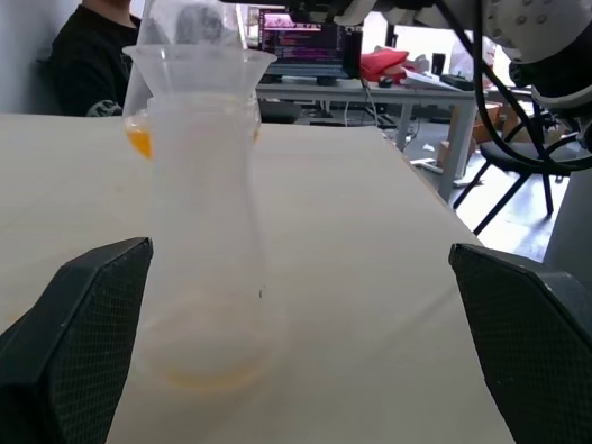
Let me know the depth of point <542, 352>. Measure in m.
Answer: About 0.071 m from the camera.
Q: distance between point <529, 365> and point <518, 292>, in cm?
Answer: 1.2 cm or so.
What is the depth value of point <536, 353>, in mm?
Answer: About 72 mm from the camera.
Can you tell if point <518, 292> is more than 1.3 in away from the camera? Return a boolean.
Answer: true
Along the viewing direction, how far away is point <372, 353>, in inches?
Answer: The camera is 9.6 in from point <372, 353>.
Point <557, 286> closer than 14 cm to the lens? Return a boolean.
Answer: true
